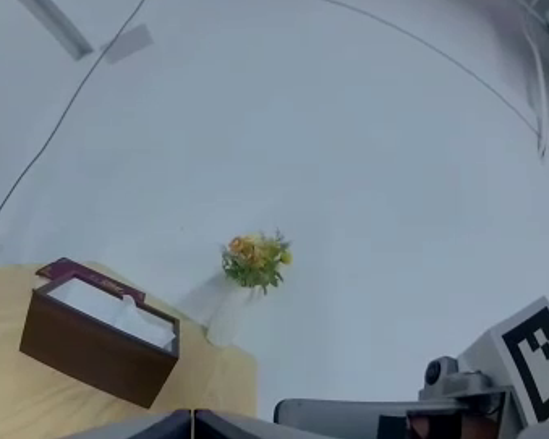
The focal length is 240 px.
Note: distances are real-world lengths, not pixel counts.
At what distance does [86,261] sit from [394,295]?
3.157 ft

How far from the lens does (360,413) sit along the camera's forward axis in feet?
0.327

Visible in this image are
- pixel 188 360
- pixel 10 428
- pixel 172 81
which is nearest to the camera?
pixel 10 428

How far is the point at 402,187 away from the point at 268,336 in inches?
23.85

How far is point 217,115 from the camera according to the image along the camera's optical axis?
789mm

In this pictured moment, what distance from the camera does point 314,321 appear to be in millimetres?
674

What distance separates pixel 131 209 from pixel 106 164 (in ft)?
0.665

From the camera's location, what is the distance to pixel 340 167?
0.783m

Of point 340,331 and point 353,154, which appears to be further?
point 353,154

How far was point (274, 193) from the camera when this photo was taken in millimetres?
745

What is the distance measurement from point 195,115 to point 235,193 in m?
0.303

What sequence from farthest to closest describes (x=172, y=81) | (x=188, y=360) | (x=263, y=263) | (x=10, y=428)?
1. (x=172, y=81)
2. (x=263, y=263)
3. (x=188, y=360)
4. (x=10, y=428)

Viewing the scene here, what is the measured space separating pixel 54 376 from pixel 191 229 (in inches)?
21.78

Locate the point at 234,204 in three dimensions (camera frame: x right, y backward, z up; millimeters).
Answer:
(-115, -726, 44)

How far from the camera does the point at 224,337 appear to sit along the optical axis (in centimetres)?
55.6

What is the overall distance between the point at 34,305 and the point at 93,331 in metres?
0.080

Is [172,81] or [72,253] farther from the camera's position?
[172,81]

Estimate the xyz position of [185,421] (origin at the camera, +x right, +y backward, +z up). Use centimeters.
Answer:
(-3.1, -7.1, -8.1)

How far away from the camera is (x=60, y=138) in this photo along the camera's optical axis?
2.379ft

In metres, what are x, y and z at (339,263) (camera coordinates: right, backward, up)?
(0.186, -0.718, -0.117)

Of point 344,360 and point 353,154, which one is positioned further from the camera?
point 353,154

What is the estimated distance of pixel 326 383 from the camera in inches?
25.12

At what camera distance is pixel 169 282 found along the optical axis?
655mm
